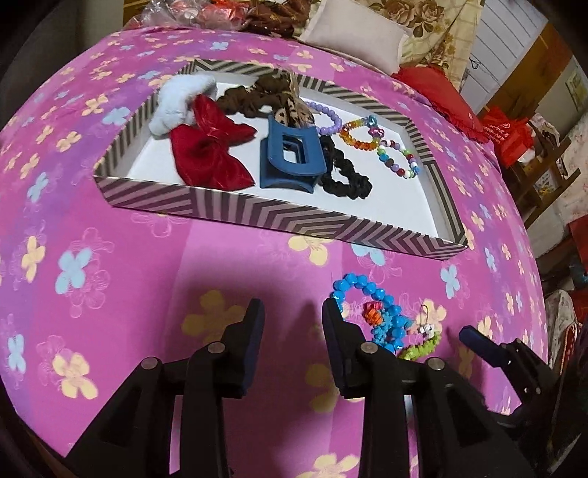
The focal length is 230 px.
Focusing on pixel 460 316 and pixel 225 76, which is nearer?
pixel 460 316

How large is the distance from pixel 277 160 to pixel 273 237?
0.057 m

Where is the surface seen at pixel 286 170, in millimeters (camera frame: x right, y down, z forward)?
(-6, -57, 162)

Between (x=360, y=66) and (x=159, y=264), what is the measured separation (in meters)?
0.679

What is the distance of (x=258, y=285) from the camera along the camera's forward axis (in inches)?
5.78

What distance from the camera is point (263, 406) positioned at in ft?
0.372

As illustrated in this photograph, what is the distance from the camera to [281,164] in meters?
0.162

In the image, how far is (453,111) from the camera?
0.515 meters

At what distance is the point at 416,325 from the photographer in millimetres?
165

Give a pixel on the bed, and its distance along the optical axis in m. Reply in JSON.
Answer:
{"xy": [110, 279], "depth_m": 0.116}

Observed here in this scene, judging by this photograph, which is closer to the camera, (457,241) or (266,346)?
(266,346)

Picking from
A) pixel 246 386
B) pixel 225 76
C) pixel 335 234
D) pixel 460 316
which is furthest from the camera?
pixel 225 76

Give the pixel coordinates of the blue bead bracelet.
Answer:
(371, 294)

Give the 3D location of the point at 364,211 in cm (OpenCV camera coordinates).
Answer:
(6.5, -3.3, 20.2)

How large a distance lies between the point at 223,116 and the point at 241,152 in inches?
1.67

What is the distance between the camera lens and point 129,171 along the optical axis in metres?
0.148

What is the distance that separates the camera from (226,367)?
0.072 m

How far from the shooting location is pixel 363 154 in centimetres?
24.4

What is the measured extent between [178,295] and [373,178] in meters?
0.217
